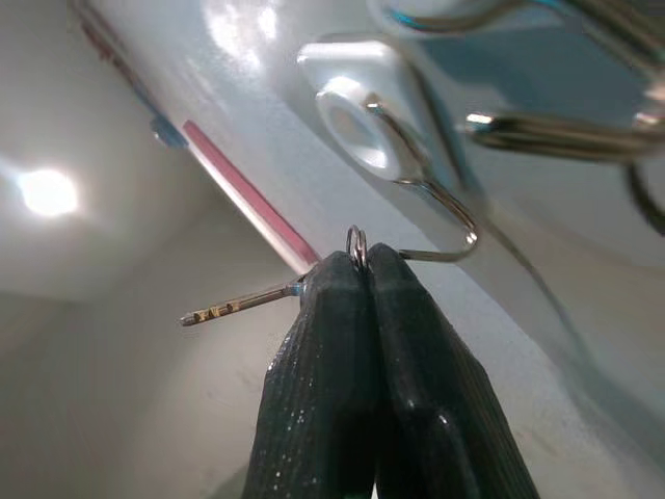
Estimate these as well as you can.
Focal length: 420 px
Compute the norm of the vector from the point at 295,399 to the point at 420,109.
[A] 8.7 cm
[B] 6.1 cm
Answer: B
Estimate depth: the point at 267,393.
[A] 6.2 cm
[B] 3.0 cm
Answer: A
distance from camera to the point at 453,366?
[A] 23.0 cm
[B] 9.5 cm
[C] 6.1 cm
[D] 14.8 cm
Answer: C
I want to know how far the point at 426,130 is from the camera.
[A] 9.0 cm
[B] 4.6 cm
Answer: A
